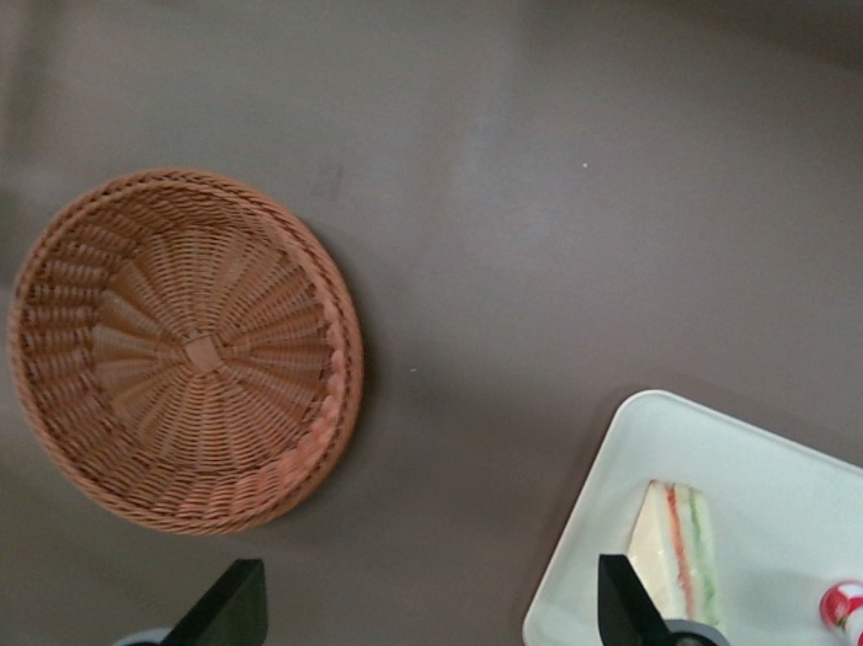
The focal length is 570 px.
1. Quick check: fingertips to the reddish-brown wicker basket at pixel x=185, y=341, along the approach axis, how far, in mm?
333
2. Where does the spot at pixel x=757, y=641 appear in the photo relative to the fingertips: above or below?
below
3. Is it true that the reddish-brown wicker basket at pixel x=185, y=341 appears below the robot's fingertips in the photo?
no
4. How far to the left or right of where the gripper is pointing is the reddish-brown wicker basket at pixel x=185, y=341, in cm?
left 23.3
